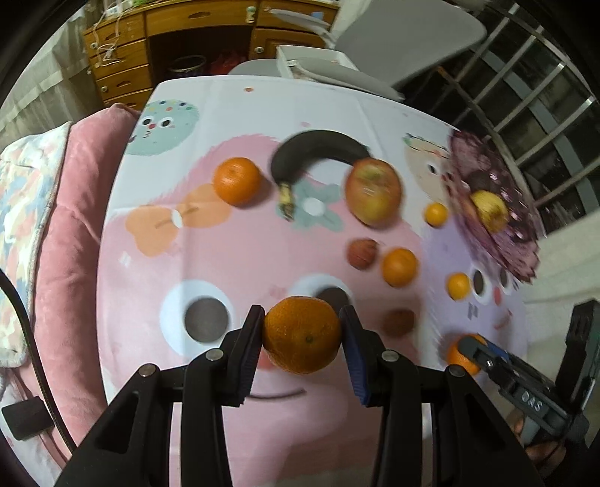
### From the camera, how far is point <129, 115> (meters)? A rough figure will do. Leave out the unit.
0.40

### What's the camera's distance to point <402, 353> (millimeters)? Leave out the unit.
208

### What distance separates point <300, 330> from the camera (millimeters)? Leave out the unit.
95

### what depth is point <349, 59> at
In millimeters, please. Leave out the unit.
565

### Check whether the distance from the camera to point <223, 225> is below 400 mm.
yes

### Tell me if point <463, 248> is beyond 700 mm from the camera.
no

